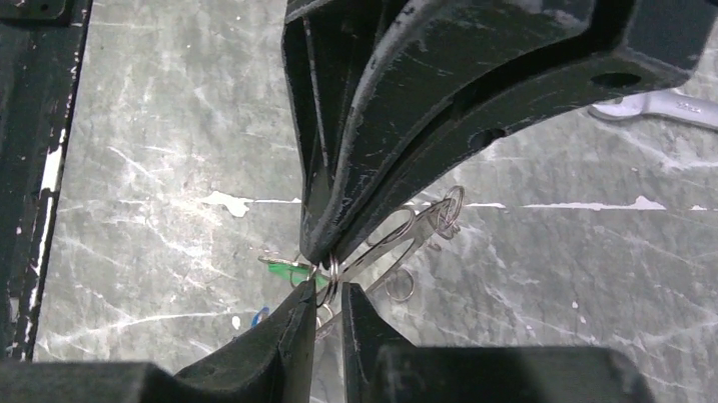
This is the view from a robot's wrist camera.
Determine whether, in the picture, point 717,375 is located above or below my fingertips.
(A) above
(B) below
B
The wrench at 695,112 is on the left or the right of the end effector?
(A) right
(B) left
A
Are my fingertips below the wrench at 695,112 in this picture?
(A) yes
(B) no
A
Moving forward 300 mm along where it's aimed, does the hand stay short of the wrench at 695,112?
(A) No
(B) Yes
A
